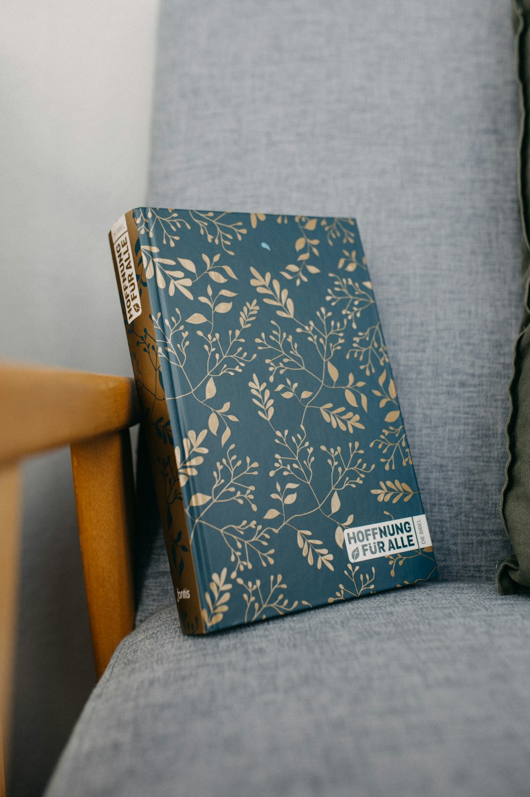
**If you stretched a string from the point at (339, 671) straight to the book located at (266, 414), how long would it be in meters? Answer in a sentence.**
That's roughly 0.128 metres.

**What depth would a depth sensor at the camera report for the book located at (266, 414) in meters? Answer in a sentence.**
It's roughly 0.331 metres from the lens.

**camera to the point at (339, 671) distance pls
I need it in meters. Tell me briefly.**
Estimated at 0.254 metres.

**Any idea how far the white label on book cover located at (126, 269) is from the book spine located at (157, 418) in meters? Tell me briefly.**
Best guess: 0.082 metres.

